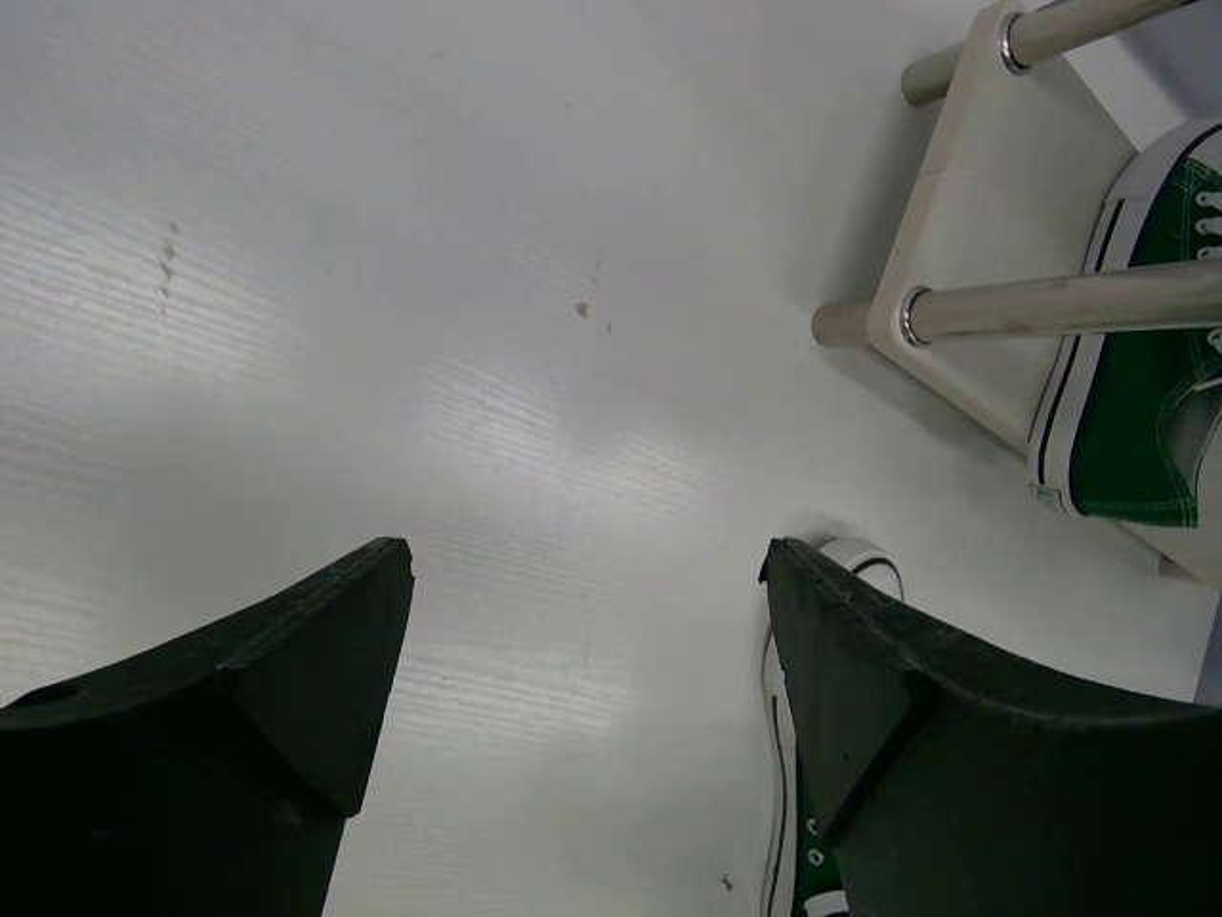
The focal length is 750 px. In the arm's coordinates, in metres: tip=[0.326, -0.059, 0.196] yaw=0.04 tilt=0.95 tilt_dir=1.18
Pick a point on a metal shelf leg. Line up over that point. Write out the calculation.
Metal shelf leg: pixel (1041, 302)
Where the gripper would land: (380, 486)
Error right in the picture ≈ 0.242 m
Error up in the picture ≈ 0.073 m
Picture right, in the arm's axes = (cos(yaw), sin(yaw)) = (cos(0.04), sin(0.04)) = (0.999, 0.040)
Picture up, in the arm's axes = (-sin(yaw), cos(yaw)) = (-0.040, 0.999)
Move = error right × picture right + error up × picture up = 0.242 × (0.999, 0.040) + 0.073 × (-0.040, 0.999) = (0.239, 0.083) m
Goal = tip + move = (0.326, -0.059) + (0.239, 0.083) = (0.565, 0.024) m
Length of the move = √(0.239² + 0.083²) = 0.253 m
Already lined up (within 0.02 m)? 0.253 ≥ 0.02, so no
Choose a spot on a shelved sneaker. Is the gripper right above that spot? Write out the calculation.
Shelved sneaker: pixel (1146, 373)
Where the gripper would land: (380, 486)
Error right in the picture ≈ 0.381 m
Error up in the picture ≈ 0.049 m
Picture right, in the arm's axes = (cos(yaw), sin(yaw)) = (cos(0.04), sin(0.04)) = (0.999, 0.040)
Picture up, in the arm's axes = (-sin(yaw), cos(yaw)) = (-0.040, 0.999)
Move = error right × picture right + error up × picture up = 0.381 × (0.999, 0.040) + 0.049 × (-0.040, 0.999) = (0.379, 0.064) m
Goal = tip + move = (0.326, -0.059) + (0.379, 0.064) = (0.705, 0.005) m
Length of the move = √(0.379² + 0.064²) = 0.384 m
Lined up (within 0.02 m)? 0.384 ≥ 0.02, so no
